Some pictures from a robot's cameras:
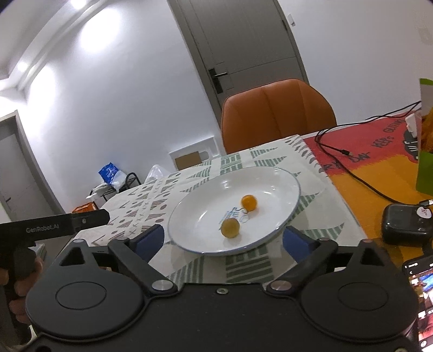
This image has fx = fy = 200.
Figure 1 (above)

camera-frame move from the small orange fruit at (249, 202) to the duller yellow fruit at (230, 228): 31 millimeters left, 30 millimeters down and 43 millimeters back
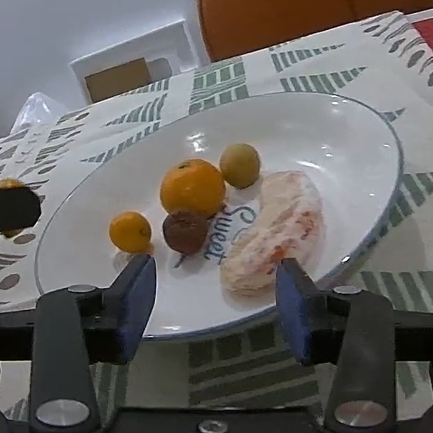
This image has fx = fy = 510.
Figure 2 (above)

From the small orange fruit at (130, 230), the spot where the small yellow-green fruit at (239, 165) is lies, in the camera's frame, 64 millimeters right, 37 millimeters up and 19 millimeters forward.
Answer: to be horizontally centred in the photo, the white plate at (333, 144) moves left.
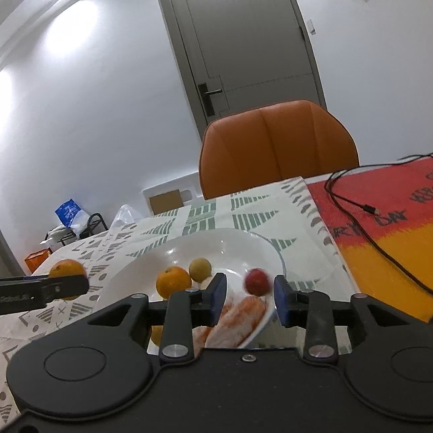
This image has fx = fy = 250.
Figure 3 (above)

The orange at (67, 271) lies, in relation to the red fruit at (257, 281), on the left side of it in the image.
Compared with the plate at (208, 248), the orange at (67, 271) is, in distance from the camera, closer.
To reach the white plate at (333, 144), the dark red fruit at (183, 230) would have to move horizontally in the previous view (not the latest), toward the right.
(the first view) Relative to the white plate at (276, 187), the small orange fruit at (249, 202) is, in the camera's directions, 45 millimeters left, 24 millimeters down and 5 millimeters back.
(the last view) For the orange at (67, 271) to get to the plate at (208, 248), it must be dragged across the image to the right.
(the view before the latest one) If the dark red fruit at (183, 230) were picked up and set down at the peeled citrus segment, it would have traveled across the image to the right.
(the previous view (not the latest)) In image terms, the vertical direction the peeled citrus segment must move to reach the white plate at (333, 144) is up.
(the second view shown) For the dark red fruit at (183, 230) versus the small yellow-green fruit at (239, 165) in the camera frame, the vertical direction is down.
